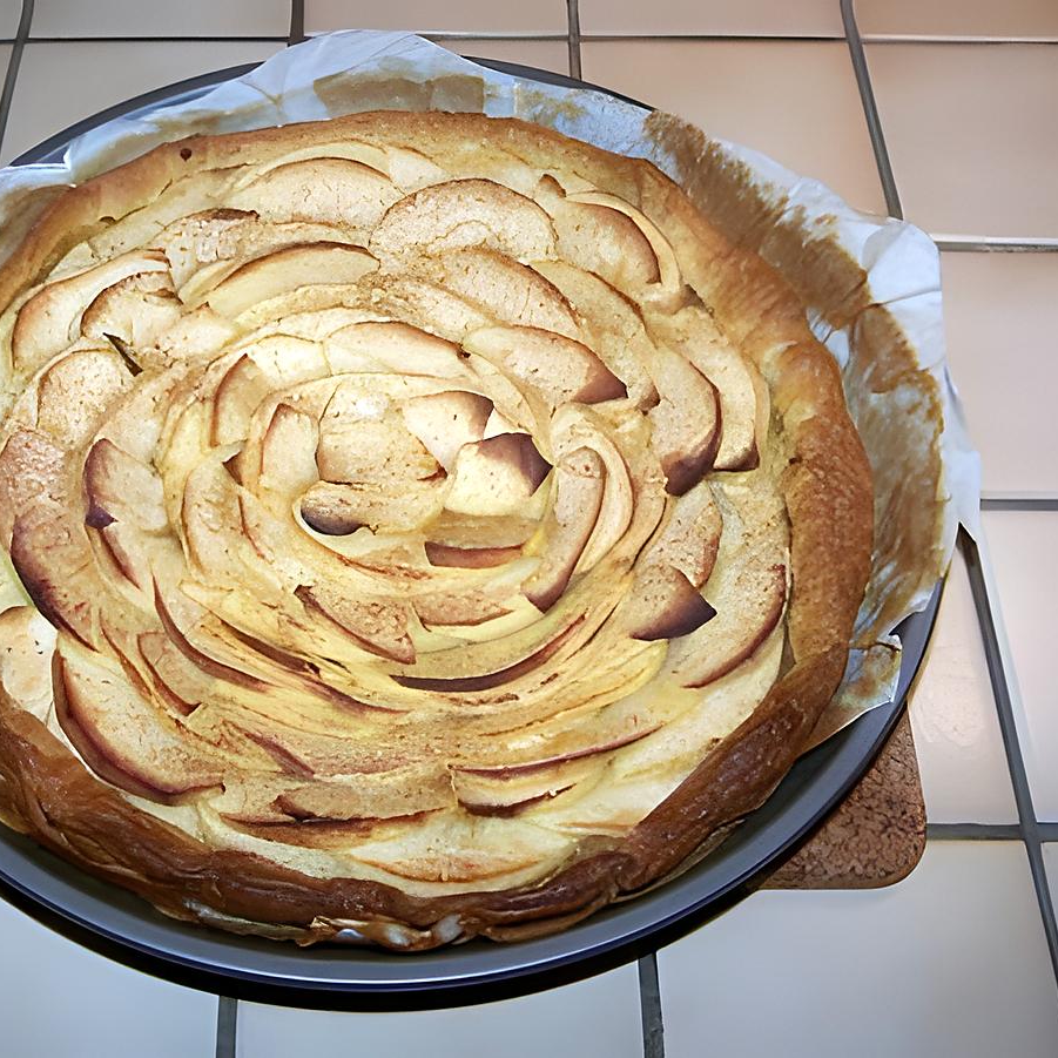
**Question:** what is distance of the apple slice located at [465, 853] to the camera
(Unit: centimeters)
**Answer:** 47.2 centimeters

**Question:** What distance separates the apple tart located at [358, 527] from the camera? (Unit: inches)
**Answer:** 20.0 inches

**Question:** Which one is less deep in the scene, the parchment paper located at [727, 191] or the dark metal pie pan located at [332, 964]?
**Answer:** the dark metal pie pan

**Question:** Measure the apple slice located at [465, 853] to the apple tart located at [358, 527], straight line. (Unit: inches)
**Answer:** 3.6 inches

